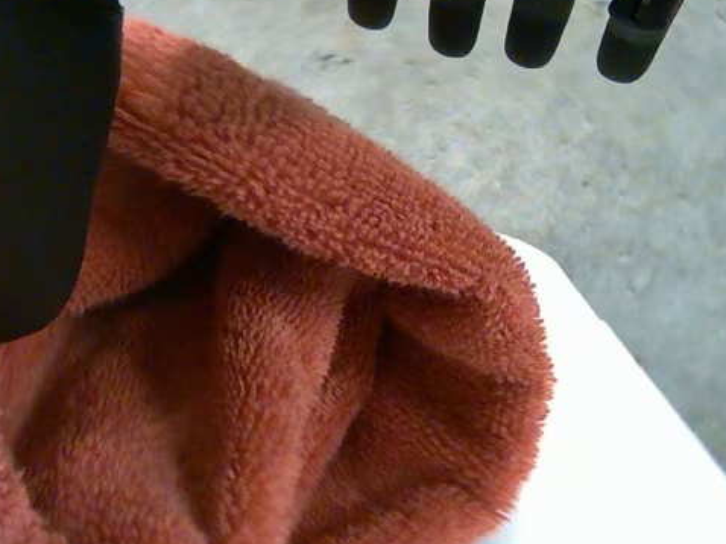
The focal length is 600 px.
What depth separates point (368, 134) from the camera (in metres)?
0.539

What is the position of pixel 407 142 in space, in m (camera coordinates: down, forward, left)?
(-0.117, 0.540, -0.040)

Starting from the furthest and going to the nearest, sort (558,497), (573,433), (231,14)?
(231,14) > (573,433) > (558,497)

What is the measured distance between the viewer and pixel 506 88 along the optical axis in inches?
20.48

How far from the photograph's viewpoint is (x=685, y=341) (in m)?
0.602

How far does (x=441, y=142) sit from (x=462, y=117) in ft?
0.091

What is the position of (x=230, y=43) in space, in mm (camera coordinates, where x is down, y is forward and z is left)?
(-199, 514, 116)

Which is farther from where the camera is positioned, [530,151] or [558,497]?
[530,151]

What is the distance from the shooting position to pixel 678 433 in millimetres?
285

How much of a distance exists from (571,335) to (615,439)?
0.110 meters

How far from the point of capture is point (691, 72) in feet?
1.672

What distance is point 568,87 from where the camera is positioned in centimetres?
51.8

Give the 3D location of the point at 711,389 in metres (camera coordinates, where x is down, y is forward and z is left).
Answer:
(0.121, 0.622, -0.357)

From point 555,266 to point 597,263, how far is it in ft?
0.275

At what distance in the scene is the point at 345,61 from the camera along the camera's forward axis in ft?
1.695

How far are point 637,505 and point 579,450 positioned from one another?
30 mm

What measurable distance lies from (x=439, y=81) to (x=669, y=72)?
7.62 inches

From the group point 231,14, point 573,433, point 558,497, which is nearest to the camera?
point 558,497

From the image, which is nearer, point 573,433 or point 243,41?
point 573,433

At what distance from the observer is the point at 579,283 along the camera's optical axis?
58.2 centimetres

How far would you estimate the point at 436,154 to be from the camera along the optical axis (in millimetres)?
543

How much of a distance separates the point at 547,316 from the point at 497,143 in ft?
0.679

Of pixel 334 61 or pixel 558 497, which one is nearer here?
pixel 558 497
